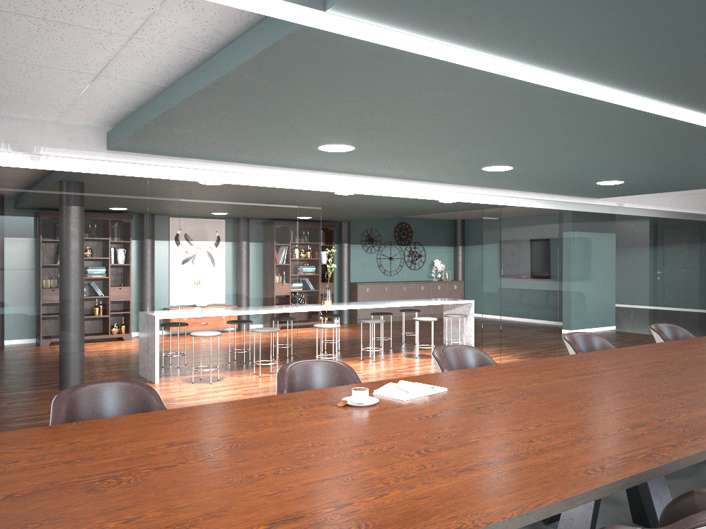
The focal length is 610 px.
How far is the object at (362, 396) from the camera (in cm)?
238.9
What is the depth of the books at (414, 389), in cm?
259.5
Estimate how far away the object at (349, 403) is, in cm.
236.5
